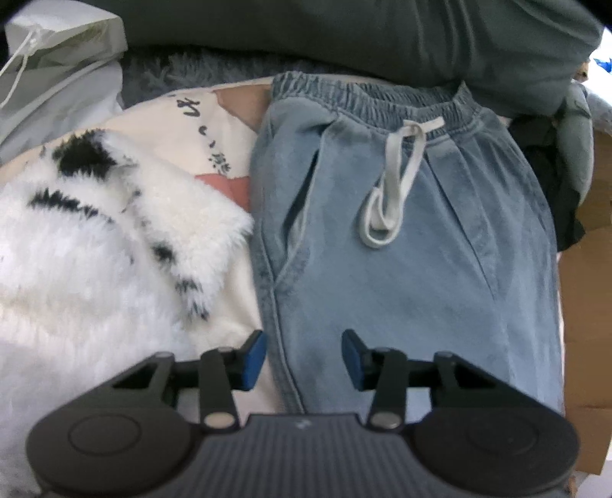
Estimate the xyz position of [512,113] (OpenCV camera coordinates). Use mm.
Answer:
(345, -254, 313)

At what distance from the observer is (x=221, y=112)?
0.185 meters

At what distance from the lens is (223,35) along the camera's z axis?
164 mm

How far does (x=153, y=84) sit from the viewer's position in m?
0.175

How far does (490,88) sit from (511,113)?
0.253 ft

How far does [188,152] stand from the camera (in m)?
0.163

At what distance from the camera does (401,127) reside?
8.68 inches

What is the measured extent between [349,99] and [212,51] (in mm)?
133

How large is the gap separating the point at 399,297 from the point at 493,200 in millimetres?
203

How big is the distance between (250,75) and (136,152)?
145 millimetres

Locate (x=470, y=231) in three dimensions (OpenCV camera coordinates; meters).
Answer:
(0.168, -0.037, 0.244)

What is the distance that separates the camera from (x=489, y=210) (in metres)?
0.269

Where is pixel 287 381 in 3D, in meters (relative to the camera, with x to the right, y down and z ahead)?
(-0.008, 0.065, 0.156)

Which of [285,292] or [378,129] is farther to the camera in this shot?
[378,129]

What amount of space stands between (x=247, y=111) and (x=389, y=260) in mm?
160

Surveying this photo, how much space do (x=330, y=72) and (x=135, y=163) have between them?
0.224 metres

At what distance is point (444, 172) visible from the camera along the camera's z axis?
23.6 cm

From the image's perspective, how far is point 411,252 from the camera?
213 millimetres

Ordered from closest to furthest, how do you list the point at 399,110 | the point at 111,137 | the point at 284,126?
1. the point at 111,137
2. the point at 284,126
3. the point at 399,110

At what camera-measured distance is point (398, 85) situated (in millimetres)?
271

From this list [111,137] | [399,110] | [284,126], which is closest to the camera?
[111,137]

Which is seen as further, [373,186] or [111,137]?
[373,186]
